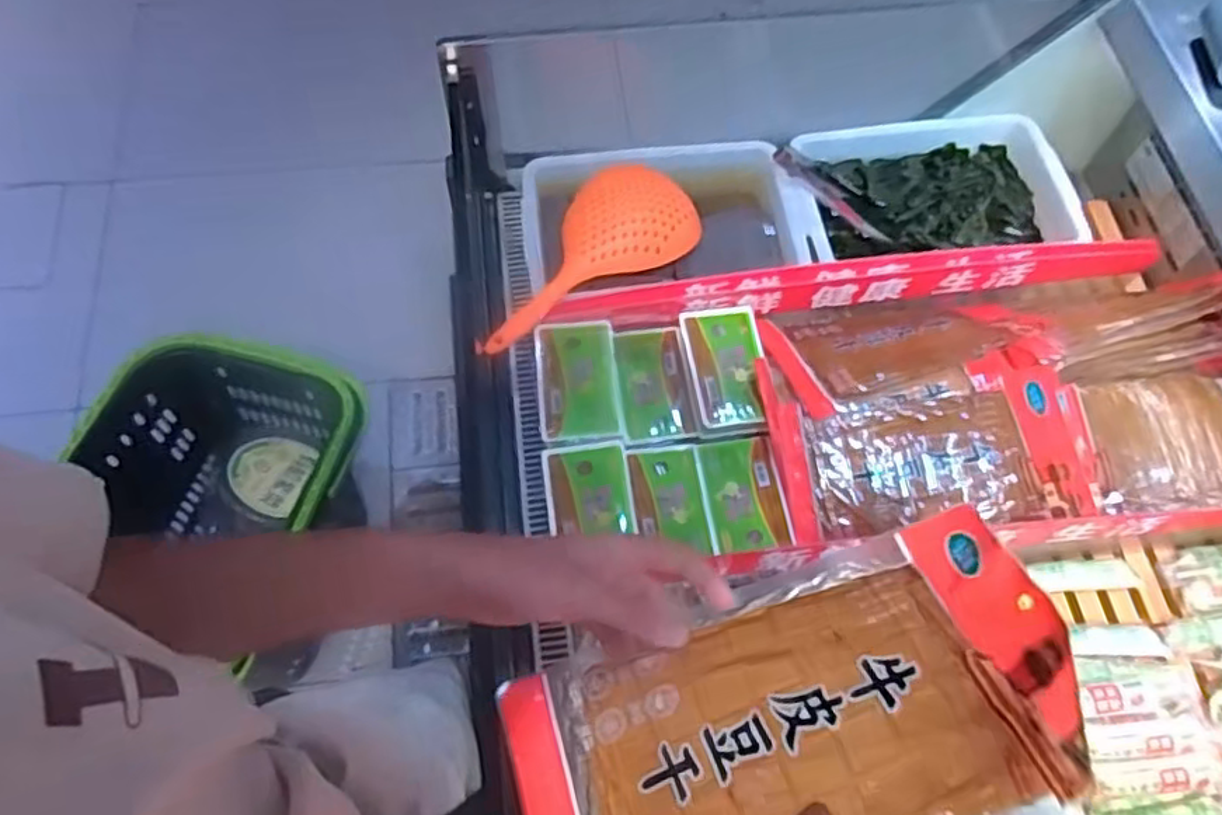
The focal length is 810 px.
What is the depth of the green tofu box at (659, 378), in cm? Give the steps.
Edges: (646, 329), (662, 442)
Real span ≈ 13.3 cm
Apparent span = sqrt((662 - 646)^2 + (442 - 329)^2) = 114 px
Depth = focal length * real span / apparent span = 810 * 13.3 / 114 = 94.5 cm
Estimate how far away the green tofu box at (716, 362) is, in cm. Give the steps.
Edges: (716, 309), (740, 431)
Real span ≈ 14.1 cm
Apparent span = sqrt((740 - 716)^2 + (431 - 309)^2) = 124 px
Depth = focal length * real span / apparent span = 810 * 14.1 / 124 = 92.1 cm
